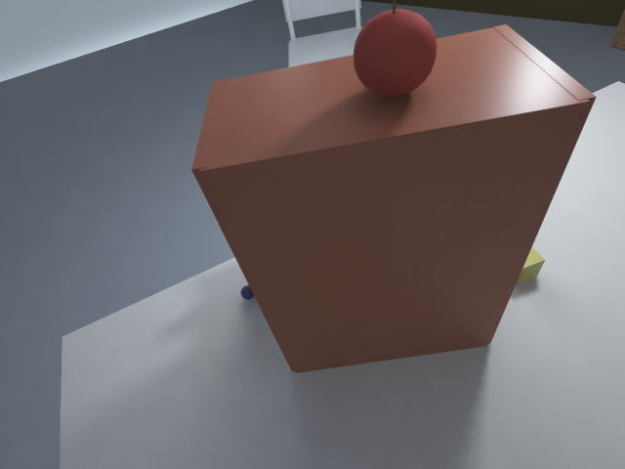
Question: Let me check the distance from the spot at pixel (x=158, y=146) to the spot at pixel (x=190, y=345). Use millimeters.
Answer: 2126

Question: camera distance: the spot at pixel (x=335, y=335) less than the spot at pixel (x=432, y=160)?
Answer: No.

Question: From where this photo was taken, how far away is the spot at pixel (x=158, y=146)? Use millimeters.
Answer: 2493

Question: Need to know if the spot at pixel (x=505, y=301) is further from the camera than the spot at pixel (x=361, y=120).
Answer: Yes.

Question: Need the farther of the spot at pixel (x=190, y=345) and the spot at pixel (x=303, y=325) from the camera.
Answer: spot at pixel (x=190, y=345)

